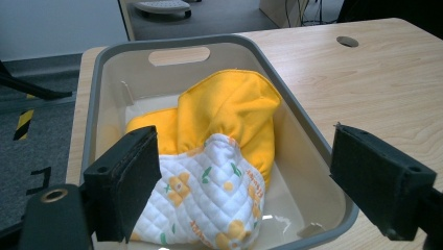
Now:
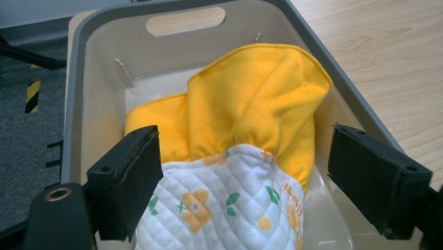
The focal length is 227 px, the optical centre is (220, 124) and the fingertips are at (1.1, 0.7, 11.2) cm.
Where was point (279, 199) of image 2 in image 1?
[241, 175]
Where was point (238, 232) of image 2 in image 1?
[209, 194]
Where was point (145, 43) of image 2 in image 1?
[147, 71]
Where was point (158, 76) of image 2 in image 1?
[154, 98]
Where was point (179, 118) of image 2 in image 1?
[169, 125]
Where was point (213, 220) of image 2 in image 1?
[192, 192]
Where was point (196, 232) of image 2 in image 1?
[178, 206]
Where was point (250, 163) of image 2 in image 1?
[220, 145]
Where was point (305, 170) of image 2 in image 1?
[265, 164]
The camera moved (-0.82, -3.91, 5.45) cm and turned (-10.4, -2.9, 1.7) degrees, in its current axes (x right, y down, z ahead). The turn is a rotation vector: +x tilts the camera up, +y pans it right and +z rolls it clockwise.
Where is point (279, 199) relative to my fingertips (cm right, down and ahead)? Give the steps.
Match in image 1: (241, 175)
Lens distortion: small
With the camera's turn undone = (241, 175) rotated by (10.4, 2.9, -1.7) degrees = (253, 132)
Parallax in y = 132 - 199 = -67 px
Pixels from centre = 132 - 124 = 8 px
Depth = (focal length * move down - pixels from centre * move ahead) / parallax = (227 * (-3.91) - 8 * 5.45) / (-67) = (-887.57 - 43.6) / (-67) = -931.17 / (-67) = 13.9 cm
Right of the camera = (x - centre x) * depth / focal length = (279 - 220) * 13.9 / 227 = 3.6 cm
Down from the camera = (y - centre y) * depth / focal length = (199 - 124) * 13.9 / 227 = 4.6 cm
From the fingertips = (right, down, depth) - fingertips = (3.6, 4.6, 13.9) - (1.1, 0.7, 11.2) = (2.5, 3.9, 2.7) cm
Between the fingers? no
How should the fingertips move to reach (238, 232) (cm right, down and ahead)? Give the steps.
Match in image 1: (209, 194)
Lens distortion: small
With the camera's turn undone = (209, 194) rotated by (10.4, 2.9, -1.7) degrees = (222, 151)
Parallax in y = 151 - 232 = -81 px
Pixels from centre = 151 - 124 = 27 px
Depth = (focal length * move down - pixels from centre * move ahead) / parallax = (227 * (-3.91) - 27 * 5.45) / (-81) = (-887.57 - 147.15) / (-81) = -1034.72 / (-81) = 12.8 cm
Right of the camera = (x - centre x) * depth / focal length = (238 - 220) * 12.8 / 227 = 1.0 cm
Down from the camera = (y - centre y) * depth / focal length = (232 - 124) * 12.8 / 227 = 6.1 cm
From the fingertips = (right, down, depth) - fingertips = (1.0, 6.1, 12.8) - (1.1, 0.7, 11.2) = (-0.1, 5.4, 1.6) cm
Between the fingers? no
